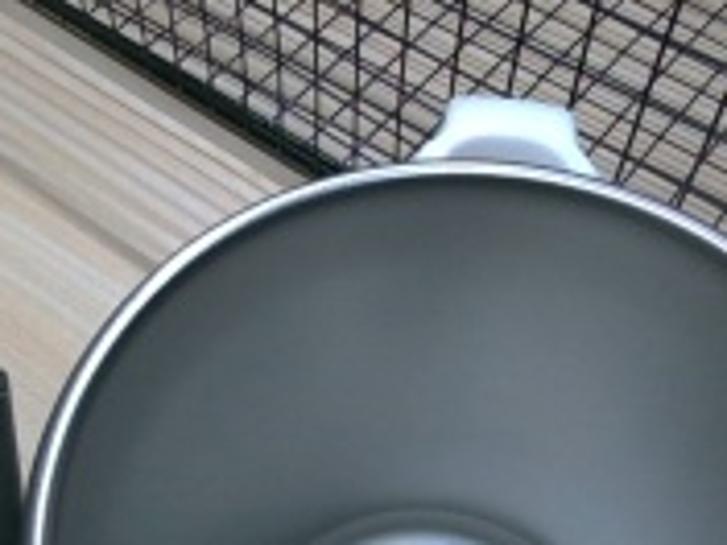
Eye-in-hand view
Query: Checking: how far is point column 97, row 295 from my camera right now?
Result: Roughly 0.222 meters from the viewpoint.
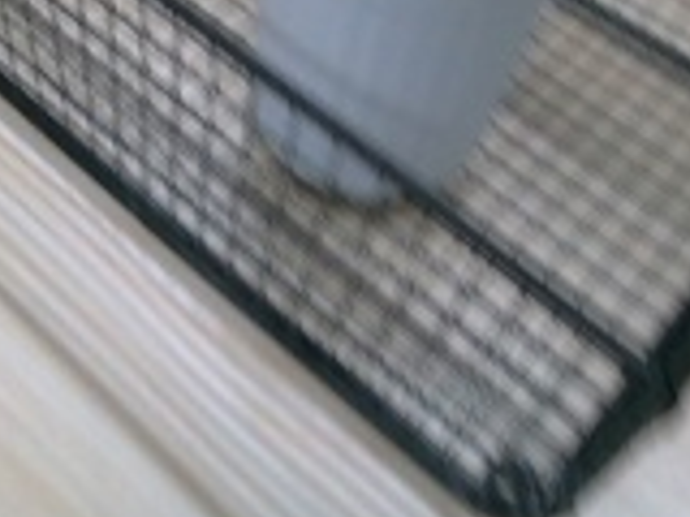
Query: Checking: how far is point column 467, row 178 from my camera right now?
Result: Roughly 0.328 meters from the viewpoint.
